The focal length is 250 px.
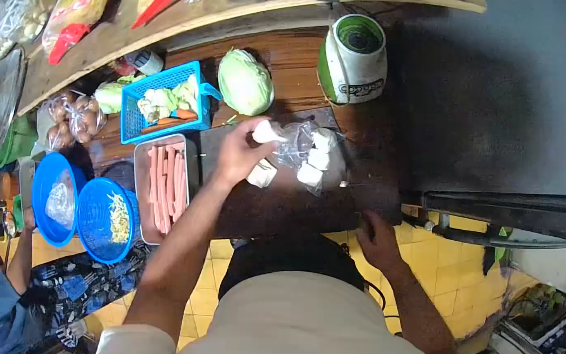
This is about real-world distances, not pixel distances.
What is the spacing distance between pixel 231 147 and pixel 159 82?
1.249 feet

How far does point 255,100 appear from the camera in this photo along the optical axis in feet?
1.898

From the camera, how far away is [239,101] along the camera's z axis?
1.904ft

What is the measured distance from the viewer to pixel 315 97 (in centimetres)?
64.4

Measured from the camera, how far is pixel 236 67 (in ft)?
1.802

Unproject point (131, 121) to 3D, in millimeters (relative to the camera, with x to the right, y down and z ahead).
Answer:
(-423, -163, 600)

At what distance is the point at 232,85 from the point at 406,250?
1.426 meters

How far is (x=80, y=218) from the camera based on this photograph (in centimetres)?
55.1

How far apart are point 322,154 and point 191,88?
36.7 cm

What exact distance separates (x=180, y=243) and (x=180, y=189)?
0.842 feet

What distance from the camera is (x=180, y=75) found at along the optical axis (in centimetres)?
60.1

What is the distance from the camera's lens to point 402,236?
55.48 inches

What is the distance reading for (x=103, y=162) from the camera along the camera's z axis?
69.1cm

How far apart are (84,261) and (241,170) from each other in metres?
0.965

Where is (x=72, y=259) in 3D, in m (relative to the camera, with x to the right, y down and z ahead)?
(-0.930, 0.353, 0.776)

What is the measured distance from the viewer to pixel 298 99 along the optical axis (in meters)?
0.644

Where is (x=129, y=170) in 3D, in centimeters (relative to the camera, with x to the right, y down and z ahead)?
(-46.9, -2.4, 66.5)

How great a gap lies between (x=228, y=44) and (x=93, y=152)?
0.578 metres
